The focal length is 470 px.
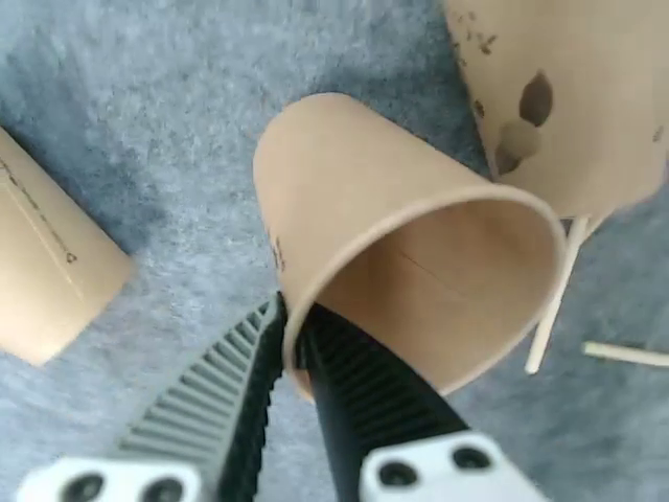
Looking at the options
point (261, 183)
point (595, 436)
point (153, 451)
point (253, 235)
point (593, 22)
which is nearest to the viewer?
point (153, 451)

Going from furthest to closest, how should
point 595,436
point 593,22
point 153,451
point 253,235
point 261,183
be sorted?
point 595,436 > point 253,235 > point 261,183 > point 593,22 > point 153,451

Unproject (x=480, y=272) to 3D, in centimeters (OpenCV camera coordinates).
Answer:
(4.8, 0.6, 15.3)

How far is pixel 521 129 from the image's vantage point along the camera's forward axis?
140mm

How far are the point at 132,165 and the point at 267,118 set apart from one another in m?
0.058

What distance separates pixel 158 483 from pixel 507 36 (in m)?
0.129

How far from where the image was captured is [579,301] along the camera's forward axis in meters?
0.216

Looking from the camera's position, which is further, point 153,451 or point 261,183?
point 261,183

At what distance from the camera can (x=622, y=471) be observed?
249mm

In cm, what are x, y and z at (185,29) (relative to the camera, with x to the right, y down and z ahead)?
(-5.4, -8.2, 17.4)

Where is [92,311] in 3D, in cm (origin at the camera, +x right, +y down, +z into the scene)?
(-8.3, 2.0, 16.4)

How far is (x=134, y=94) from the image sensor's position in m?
0.181

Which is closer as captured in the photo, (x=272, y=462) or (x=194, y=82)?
(x=194, y=82)

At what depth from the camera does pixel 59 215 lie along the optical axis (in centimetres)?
16.4

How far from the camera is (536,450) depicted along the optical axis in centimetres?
24.3

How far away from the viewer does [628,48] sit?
12.1 centimetres

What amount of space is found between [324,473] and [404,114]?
0.183 m

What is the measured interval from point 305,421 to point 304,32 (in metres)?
0.176

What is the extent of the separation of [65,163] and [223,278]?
0.255ft

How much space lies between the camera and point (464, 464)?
0.252ft

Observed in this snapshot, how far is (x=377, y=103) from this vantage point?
184 millimetres

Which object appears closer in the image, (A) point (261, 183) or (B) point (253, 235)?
(A) point (261, 183)

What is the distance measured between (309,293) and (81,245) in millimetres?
106
